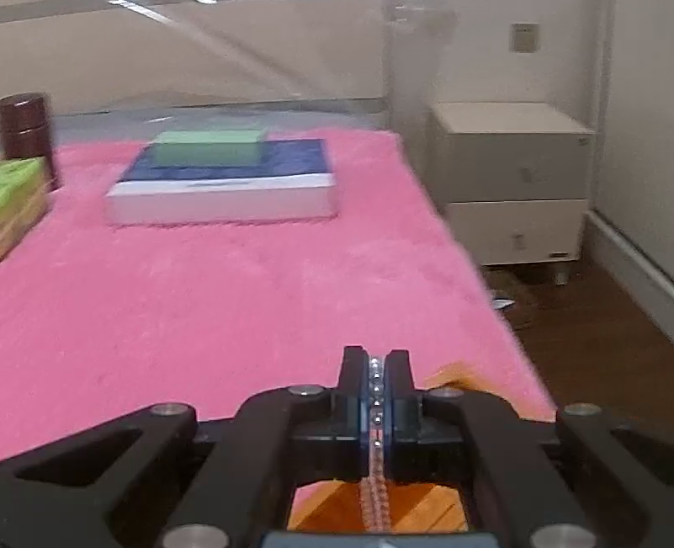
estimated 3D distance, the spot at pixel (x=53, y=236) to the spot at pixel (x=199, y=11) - 0.93 m
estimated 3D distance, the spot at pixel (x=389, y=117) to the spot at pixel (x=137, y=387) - 1.34 m
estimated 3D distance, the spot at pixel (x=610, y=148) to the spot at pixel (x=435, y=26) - 0.67 m
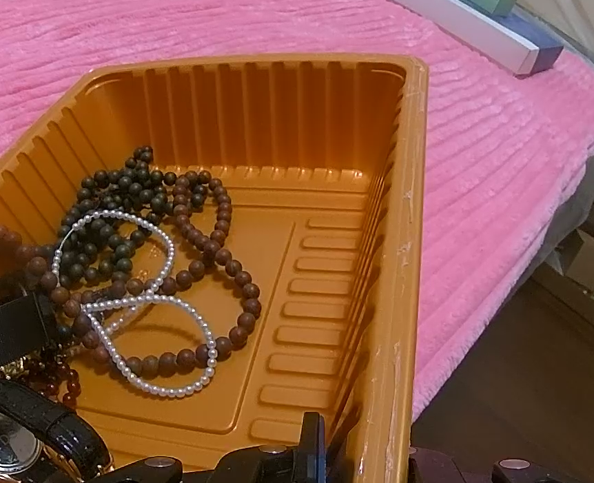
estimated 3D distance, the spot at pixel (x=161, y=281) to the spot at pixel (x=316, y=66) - 0.14 m
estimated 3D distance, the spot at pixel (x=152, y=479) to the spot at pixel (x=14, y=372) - 0.13 m
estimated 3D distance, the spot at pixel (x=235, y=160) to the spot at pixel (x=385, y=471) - 0.24 m
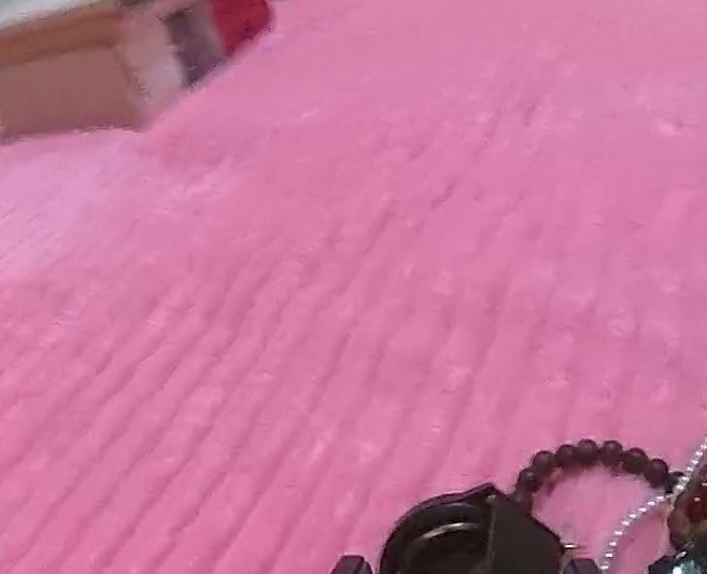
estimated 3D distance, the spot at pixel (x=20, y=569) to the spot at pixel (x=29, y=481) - 0.04 m
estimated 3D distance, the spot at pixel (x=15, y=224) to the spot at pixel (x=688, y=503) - 0.41 m
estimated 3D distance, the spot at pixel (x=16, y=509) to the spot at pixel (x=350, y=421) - 0.12 m
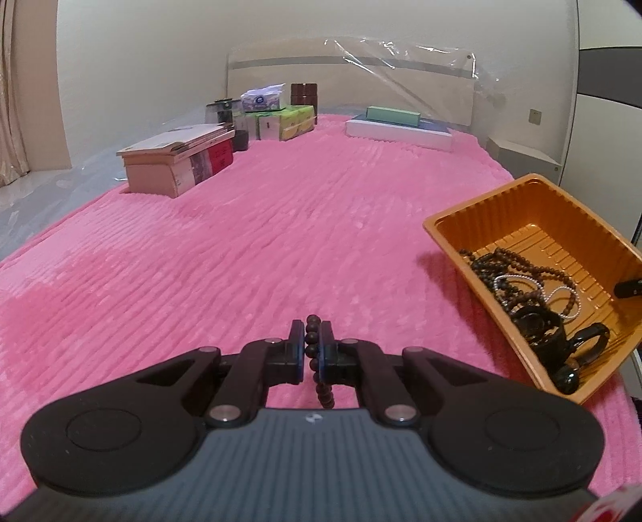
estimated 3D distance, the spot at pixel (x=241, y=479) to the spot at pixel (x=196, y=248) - 0.36 m
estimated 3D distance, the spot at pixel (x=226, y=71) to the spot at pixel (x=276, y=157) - 1.49 m
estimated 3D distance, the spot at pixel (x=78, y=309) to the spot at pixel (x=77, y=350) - 0.07 m
